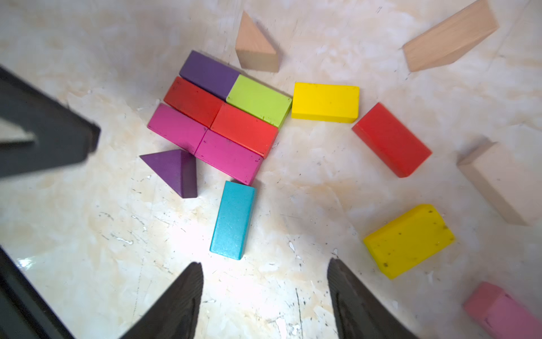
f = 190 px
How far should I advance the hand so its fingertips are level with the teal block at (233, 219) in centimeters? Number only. 7.1
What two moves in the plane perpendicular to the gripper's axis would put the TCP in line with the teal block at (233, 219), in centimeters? 2.9 to the left, then 3.3 down
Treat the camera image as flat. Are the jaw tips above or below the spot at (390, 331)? above
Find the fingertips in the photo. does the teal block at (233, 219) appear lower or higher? higher
